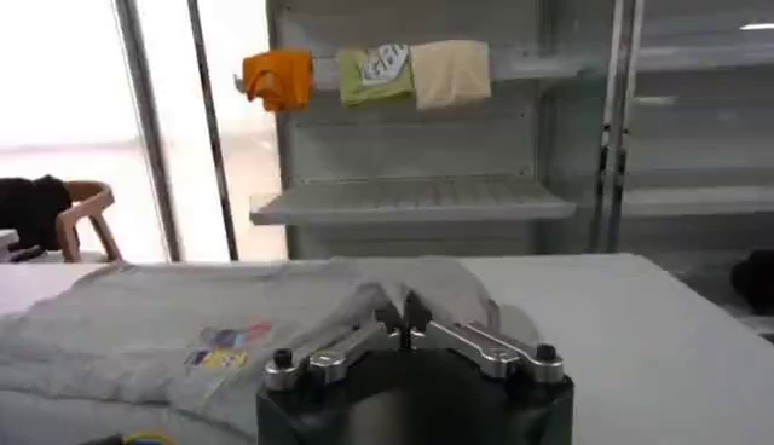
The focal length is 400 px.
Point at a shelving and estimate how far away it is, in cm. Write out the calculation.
Location: (487, 198)
Edge pixels: (268, 203), (556, 197)
Size in the image = sqrt((556 - 268)^2 + (203 - 197)^2) = 288 px
True size ≈ 87.4 cm
Depth = focal length * true size / size in the image = 400 * 87.4 / 288 = 121.4 cm
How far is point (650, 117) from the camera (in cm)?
133.1
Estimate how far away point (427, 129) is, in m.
1.412
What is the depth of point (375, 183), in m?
1.431
